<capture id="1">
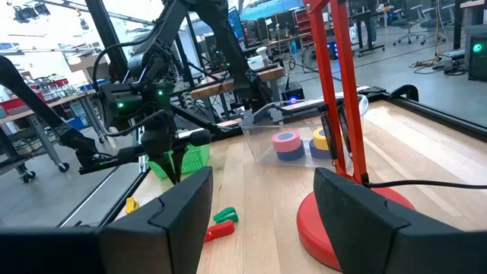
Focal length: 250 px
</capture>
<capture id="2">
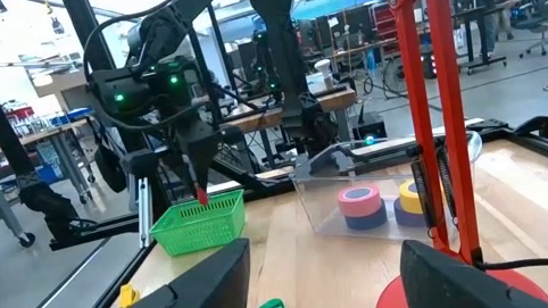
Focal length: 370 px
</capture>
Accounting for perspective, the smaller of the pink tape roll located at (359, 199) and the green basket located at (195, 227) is the pink tape roll.
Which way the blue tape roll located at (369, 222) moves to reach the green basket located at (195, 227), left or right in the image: left.
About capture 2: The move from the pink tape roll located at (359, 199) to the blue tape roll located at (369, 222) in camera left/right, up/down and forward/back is 1.7 cm to the right, 3.1 cm down and 2.0 cm forward.
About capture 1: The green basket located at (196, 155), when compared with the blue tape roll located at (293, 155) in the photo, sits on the left.
